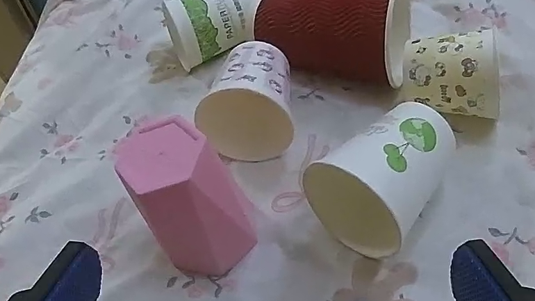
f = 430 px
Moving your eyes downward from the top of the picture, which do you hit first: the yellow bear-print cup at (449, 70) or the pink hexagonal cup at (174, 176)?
the yellow bear-print cup
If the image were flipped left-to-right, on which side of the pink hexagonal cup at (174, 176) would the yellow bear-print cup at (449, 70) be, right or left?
left
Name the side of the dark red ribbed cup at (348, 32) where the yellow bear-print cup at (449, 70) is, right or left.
right
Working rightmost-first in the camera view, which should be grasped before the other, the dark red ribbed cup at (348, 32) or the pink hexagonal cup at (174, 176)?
the dark red ribbed cup
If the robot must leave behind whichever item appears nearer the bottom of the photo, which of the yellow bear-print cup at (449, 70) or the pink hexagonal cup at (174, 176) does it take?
the yellow bear-print cup
